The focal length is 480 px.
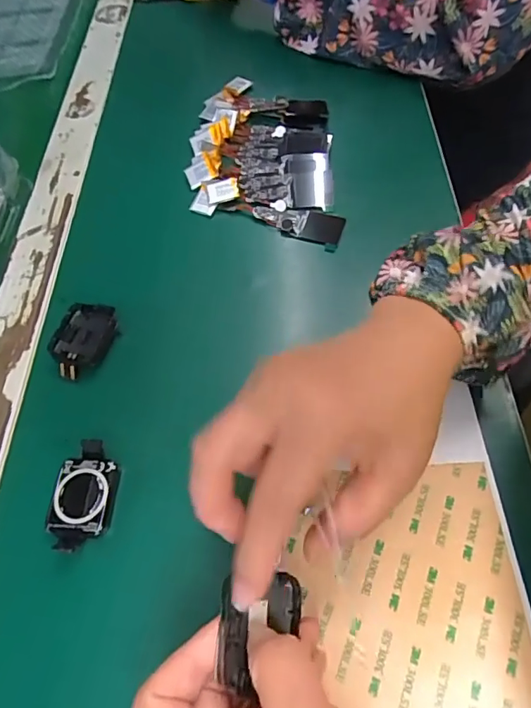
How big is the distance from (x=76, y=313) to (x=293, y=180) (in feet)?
0.613

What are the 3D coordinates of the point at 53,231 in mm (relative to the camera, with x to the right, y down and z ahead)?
(-164, -97, 369)

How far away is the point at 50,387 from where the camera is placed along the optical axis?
0.309m

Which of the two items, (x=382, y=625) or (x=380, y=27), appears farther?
(x=380, y=27)

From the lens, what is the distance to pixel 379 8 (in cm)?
39.0

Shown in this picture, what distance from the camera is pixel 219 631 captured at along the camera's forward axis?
204 millimetres

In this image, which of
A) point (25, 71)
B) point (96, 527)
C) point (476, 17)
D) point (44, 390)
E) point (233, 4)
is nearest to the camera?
point (96, 527)

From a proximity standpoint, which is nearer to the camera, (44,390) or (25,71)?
(44,390)

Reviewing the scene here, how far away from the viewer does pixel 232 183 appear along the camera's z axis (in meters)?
0.365

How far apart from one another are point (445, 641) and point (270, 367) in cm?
15.4

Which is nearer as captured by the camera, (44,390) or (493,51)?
(44,390)

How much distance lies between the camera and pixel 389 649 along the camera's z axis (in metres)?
0.237

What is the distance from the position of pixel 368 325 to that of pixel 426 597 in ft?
0.447

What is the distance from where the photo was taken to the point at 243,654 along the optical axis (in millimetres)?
202

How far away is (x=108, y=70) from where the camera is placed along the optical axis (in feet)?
1.511

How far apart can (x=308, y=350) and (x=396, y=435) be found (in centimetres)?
6.0

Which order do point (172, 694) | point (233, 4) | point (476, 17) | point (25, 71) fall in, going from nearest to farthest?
1. point (172, 694)
2. point (476, 17)
3. point (25, 71)
4. point (233, 4)

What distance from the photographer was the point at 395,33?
0.395 meters

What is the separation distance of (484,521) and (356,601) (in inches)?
3.10

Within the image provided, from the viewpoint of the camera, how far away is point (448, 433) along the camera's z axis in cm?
27.8

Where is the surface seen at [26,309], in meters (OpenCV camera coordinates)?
(-0.167, -0.033, 0.340)

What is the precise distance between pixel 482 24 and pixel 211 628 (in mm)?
456

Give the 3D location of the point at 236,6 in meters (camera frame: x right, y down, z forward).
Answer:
(-0.033, -0.405, 0.516)
